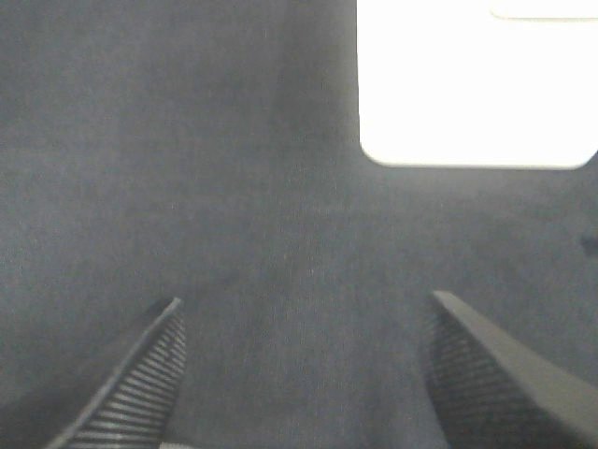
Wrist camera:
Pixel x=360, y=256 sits 404 millimetres from the camera.
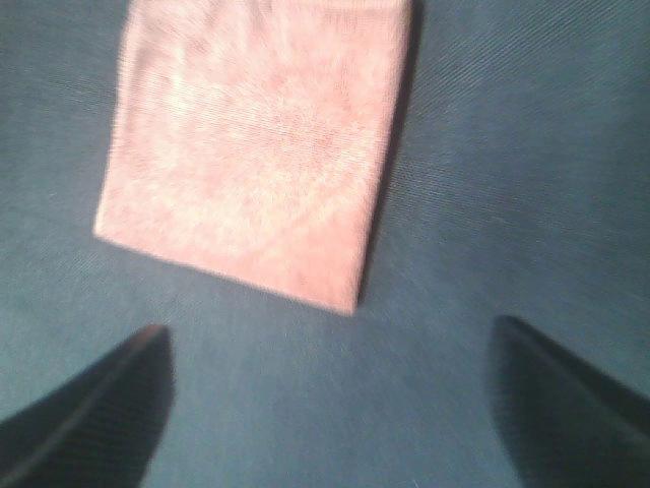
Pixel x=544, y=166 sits 242 millimetres from the camera.
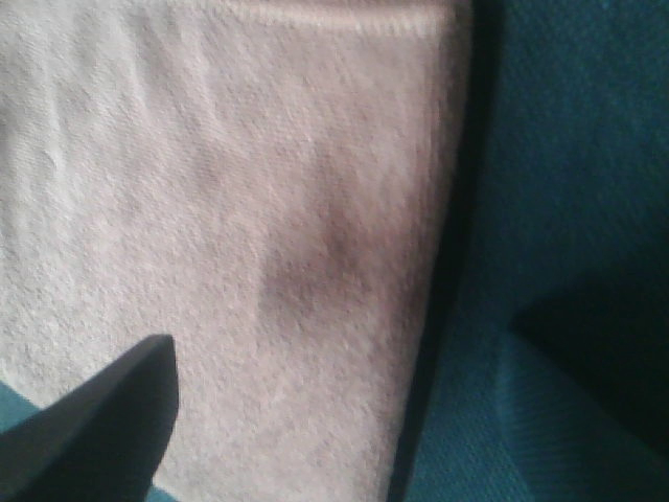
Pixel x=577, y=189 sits 118 millimetres from the camera.
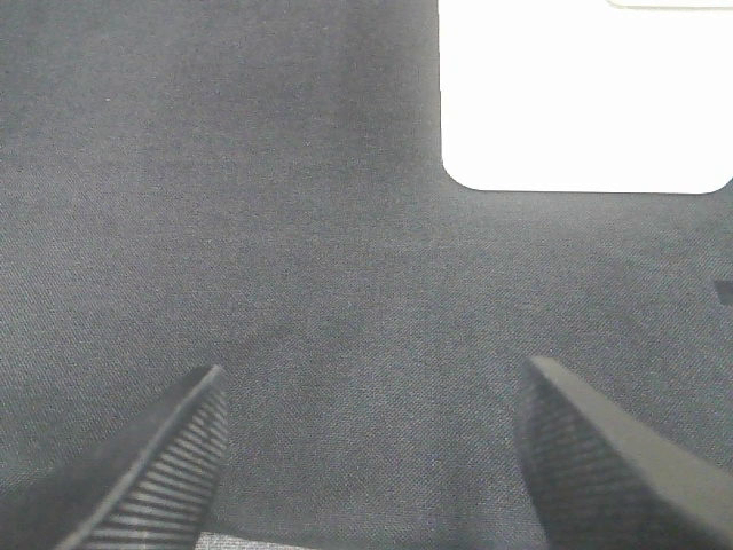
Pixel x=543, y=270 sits 412 millimetres from the camera.
